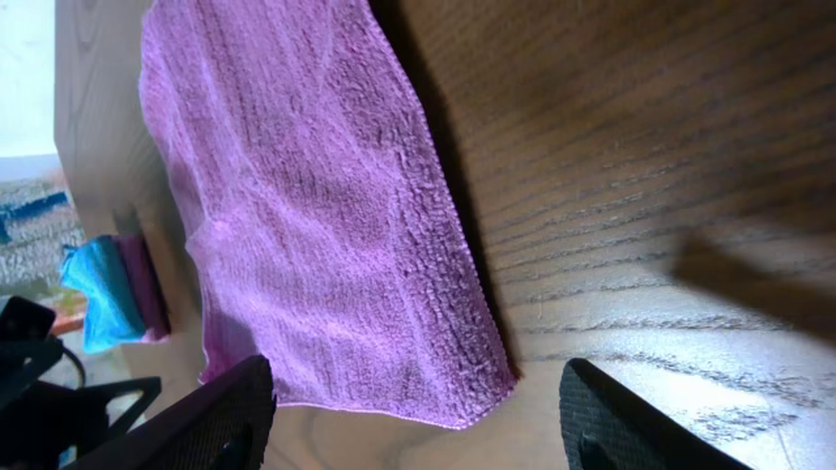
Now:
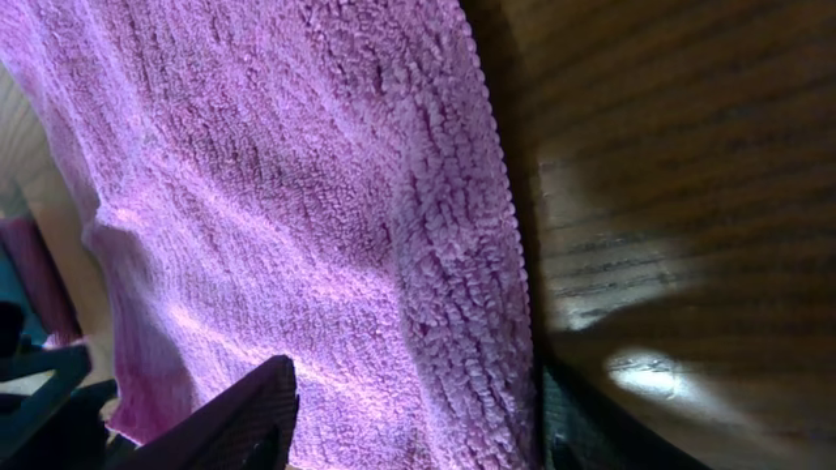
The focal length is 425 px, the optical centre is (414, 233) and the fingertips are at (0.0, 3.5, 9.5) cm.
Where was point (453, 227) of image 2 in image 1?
[417, 215]
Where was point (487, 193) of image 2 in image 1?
[435, 196]
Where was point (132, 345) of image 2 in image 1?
[216, 328]
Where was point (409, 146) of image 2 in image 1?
[393, 173]
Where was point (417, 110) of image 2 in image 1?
[395, 154]
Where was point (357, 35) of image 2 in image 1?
[369, 114]
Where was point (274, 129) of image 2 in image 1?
[325, 165]
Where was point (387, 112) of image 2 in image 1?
[383, 155]
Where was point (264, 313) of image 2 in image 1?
[314, 290]
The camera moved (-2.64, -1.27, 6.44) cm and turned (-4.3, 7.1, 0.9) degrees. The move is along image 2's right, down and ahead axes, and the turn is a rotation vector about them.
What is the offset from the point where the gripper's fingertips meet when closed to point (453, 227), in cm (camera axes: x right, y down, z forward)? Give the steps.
Same point in image 1: (417, 215)
Lens distortion: small
With the camera's turn undone = (417, 215) rotated by (4.3, -7.1, -0.9) degrees = (363, 183)
Disparity in x = 363 - 453 = -90 px
Pixels from centre = 363 - 414 = -51 px
Depth = (focal length * move right - pixels from centre * move ahead) / disparity = (425 * (-2.64) - (-51) * 6.44) / (-90) = (-1122 - (-328.44)) / (-90) = -793.56 / (-90) = 8.8 cm
Right of the camera = (x - centre x) * depth / focal length = (453 - 414) * 8.8 / 425 = 0.8 cm
Down from the camera = (y - centre y) * depth / focal length = (227 - 233) * 8.8 / 425 = -0.1 cm
Offset = (right, down, depth) - fingertips = (0.8, -0.1, 8.8) - (0.0, 3.5, 9.5) = (0.8, -3.6, -0.7) cm
Between the fingers? no
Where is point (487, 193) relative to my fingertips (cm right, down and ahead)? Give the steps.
Same point in image 1: (435, 196)
Lens distortion: small
With the camera's turn undone = (435, 196) rotated by (4.3, -7.1, -0.9) degrees = (381, 164)
Disparity in x = 381 - 487 = -106 px
Pixels from centre = 381 - 414 = -33 px
Depth = (focal length * move right - pixels from centre * move ahead) / disparity = (425 * (-2.64) - (-33) * 6.44) / (-106) = (-1122 - (-212.52)) / (-106) = -909.48 / (-106) = 8.6 cm
Right of the camera = (x - centre x) * depth / focal length = (487 - 414) * 8.6 / 425 = 1.5 cm
Down from the camera = (y - centre y) * depth / focal length = (193 - 233) * 8.6 / 425 = -0.8 cm
Offset = (right, down, depth) - fingertips = (1.5, -0.8, 8.6) - (0.0, 3.5, 9.5) = (1.5, -4.3, -0.9) cm
Between the fingers? no
